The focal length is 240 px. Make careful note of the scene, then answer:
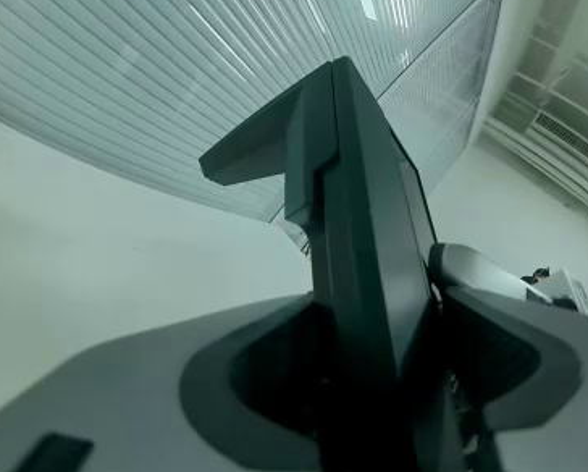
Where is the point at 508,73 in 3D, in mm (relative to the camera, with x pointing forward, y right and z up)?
(1349, 1974, 1502)

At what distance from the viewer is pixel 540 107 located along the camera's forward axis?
5.067ft

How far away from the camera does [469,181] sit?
7.650 feet

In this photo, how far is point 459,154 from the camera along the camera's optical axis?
2.251m

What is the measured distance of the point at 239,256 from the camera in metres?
0.579

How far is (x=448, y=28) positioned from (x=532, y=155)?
7.672ft

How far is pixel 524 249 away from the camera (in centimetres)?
204.1

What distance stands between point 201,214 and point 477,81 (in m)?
1.830

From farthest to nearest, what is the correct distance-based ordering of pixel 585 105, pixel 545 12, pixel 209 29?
pixel 585 105
pixel 545 12
pixel 209 29

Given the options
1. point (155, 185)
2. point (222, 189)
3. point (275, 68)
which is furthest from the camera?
point (222, 189)

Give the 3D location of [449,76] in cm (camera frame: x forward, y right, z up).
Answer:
(85.9, 74.3, 78.5)

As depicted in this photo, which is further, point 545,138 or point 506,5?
point 545,138

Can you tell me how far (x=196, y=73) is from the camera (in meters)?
0.392

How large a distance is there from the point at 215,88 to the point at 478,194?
2.964 meters

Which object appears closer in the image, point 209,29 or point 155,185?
point 209,29

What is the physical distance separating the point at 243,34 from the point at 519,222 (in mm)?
3210

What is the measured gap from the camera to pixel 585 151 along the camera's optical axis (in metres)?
1.152

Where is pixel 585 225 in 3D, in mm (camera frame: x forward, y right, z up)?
(1649, 3482, -151)

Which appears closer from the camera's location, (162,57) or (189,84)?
(162,57)

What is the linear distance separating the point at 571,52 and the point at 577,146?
38.60 inches

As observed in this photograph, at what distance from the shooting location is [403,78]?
2.221 feet

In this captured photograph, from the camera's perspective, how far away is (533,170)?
198.0 centimetres

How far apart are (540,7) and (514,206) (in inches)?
88.30
